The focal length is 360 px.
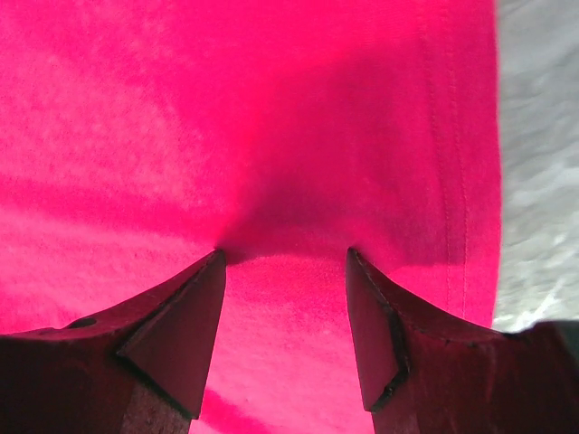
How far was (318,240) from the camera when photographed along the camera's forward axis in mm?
142

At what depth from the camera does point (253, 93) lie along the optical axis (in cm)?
11.4

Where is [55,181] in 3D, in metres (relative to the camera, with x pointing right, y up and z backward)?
(-0.093, 0.013, -0.135)

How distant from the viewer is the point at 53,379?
0.165 ft

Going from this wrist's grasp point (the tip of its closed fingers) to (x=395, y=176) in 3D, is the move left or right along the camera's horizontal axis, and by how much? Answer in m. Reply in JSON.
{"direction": "right", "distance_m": 0.040}

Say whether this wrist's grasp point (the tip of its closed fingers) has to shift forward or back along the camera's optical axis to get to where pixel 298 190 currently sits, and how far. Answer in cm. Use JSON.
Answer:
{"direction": "back", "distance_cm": 1.8}

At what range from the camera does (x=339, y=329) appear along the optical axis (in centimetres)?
17.1

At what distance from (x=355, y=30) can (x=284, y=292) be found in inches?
4.24

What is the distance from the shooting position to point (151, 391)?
0.247 feet

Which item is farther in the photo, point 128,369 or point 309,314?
point 309,314

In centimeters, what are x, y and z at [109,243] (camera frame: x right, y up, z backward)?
(-8.0, -1.2, -15.0)

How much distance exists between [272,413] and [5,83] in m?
0.209

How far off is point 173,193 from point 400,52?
9.3 centimetres

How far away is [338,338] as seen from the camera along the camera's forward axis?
0.571ft

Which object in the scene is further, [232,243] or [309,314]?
[309,314]

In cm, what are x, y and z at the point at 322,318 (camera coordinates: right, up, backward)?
(1.2, -4.9, -16.7)

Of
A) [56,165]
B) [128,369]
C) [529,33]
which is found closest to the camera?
[128,369]

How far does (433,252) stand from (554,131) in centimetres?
5.8

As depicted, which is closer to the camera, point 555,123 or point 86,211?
point 555,123

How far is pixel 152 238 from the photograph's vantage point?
0.146m

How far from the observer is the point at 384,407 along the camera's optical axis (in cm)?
8.4

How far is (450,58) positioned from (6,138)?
153 mm

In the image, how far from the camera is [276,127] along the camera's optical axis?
120mm

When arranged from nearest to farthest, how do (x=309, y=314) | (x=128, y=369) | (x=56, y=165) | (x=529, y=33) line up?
(x=128, y=369)
(x=529, y=33)
(x=56, y=165)
(x=309, y=314)

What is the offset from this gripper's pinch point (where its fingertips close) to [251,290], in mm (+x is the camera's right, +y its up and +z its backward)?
(-15, -16, -11)

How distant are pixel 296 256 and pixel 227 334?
0.063 metres

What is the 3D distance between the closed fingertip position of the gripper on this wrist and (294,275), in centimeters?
1.0
